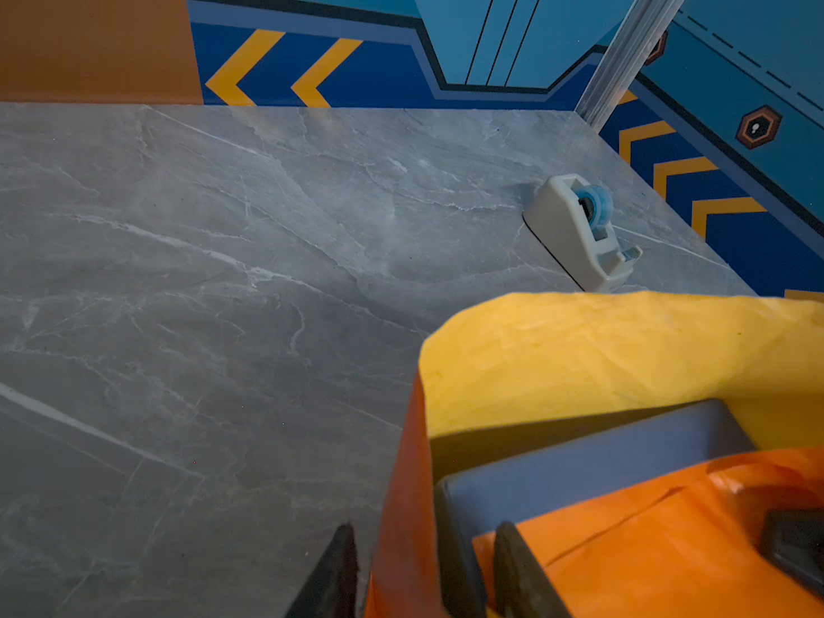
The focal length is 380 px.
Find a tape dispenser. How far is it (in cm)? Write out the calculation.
Pixel: (581, 233)
Edges: (545, 181), (627, 277)
Span in pixels = sqrt((627 - 545)^2 + (277 - 181)^2) = 126 px
Physical span ≈ 11.8 cm
Distance = focal length * physical span / span in pixels = 380 * 11.8 / 126 = 35.6 cm
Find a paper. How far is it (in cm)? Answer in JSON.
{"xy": [688, 583], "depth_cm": 10.6}
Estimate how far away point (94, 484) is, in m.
0.18
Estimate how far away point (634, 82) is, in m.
0.60
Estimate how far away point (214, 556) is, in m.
0.18
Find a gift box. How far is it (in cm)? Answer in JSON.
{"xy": [589, 461], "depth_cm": 11.6}
